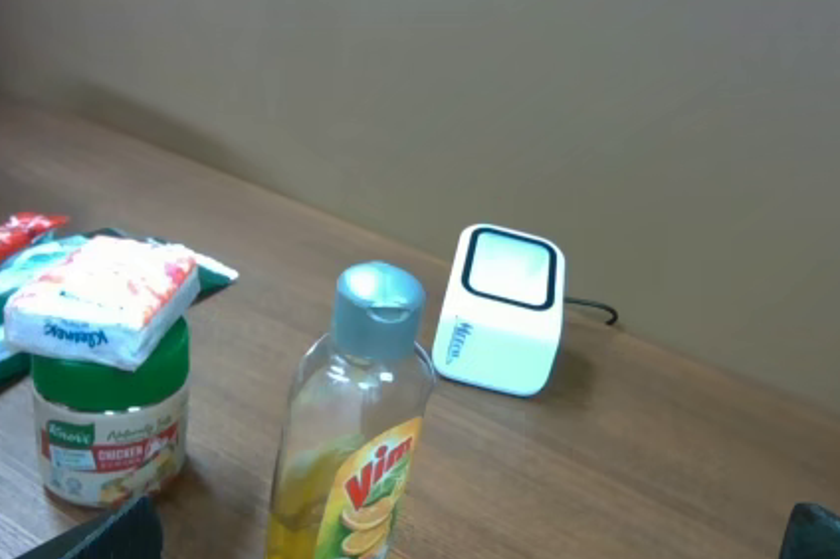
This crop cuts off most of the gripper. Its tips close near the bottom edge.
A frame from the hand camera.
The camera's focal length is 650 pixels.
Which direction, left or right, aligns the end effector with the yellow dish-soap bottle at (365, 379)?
Left
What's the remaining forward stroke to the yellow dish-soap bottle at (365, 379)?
12.2 centimeters
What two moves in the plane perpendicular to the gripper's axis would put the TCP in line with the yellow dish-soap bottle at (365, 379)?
Left by 3.8 centimeters / down by 4.9 centimeters
